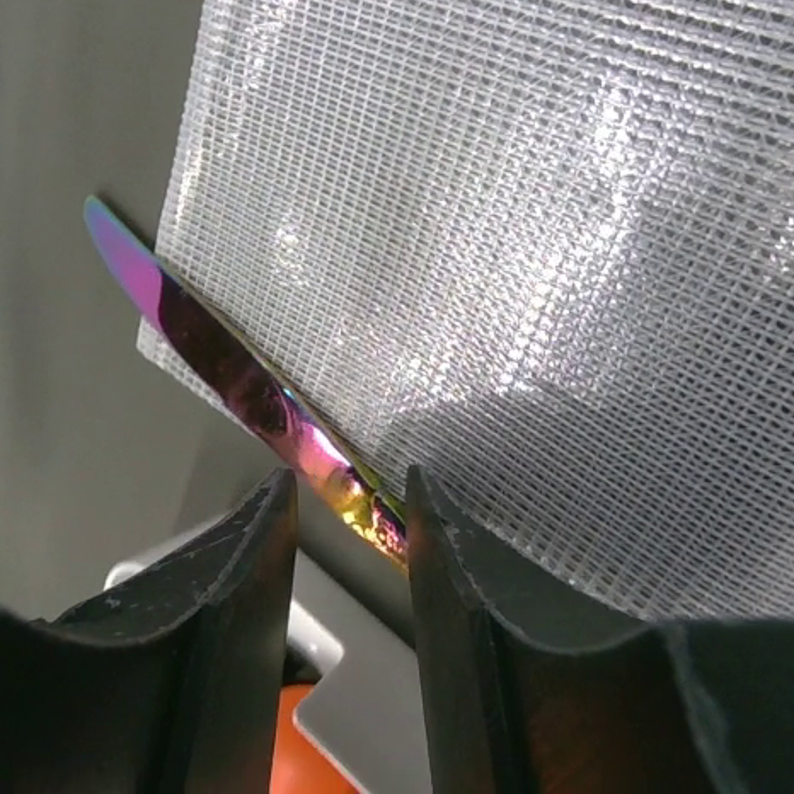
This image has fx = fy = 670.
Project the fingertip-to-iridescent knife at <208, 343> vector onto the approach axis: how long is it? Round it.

4 centimeters

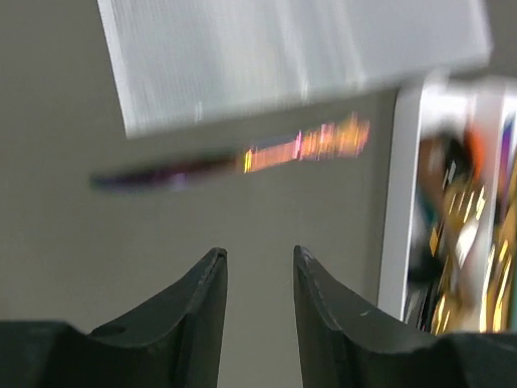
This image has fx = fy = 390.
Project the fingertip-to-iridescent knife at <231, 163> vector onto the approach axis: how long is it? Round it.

14 centimeters

